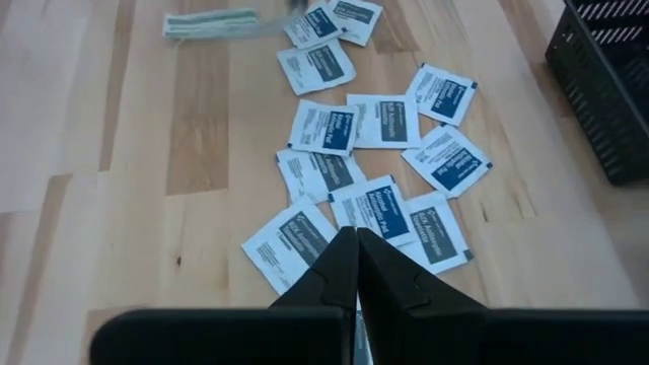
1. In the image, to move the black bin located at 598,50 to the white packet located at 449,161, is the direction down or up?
down
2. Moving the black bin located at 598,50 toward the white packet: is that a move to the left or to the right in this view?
left
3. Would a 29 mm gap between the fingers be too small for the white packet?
yes
